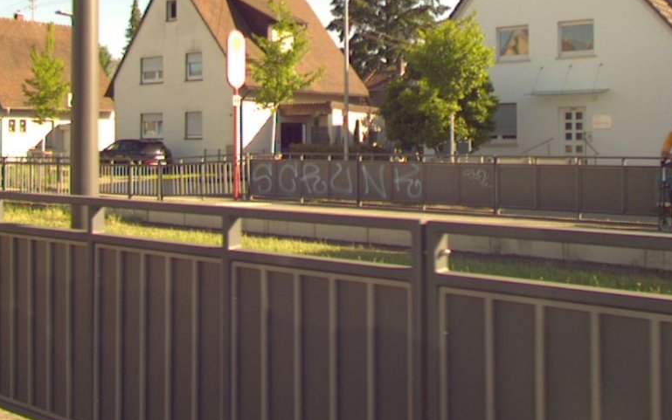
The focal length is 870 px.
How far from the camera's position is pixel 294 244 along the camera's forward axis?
1178 cm

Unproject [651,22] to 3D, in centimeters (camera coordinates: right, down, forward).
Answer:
(971, -566, 2719)

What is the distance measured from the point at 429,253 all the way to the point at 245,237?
114 inches

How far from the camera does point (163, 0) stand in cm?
4072

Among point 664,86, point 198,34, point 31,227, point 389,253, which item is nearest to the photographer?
point 389,253

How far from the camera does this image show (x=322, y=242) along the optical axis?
12053 millimetres

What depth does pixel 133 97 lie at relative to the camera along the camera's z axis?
42.5 metres

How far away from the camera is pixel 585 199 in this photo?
545 inches

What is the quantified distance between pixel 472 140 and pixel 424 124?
60.9 inches

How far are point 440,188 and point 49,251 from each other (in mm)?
7026

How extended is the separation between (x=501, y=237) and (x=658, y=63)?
17.9 meters

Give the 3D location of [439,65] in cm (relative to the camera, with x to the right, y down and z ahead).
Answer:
(265, -360, 2223)

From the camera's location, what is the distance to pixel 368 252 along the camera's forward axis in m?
10.9

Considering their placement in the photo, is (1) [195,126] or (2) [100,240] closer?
(2) [100,240]

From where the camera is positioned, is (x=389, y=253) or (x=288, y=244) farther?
(x=288, y=244)

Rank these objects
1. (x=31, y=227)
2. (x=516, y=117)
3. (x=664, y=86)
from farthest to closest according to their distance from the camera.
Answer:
1. (x=516, y=117)
2. (x=664, y=86)
3. (x=31, y=227)

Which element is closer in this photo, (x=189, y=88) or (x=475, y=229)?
(x=475, y=229)

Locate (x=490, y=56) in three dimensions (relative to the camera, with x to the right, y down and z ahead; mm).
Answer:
(3955, -3836, 22375)

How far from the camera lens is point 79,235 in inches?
524

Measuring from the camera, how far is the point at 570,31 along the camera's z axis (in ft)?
98.7

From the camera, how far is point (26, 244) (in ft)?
39.9

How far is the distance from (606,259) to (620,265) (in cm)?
36

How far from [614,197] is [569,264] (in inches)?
141
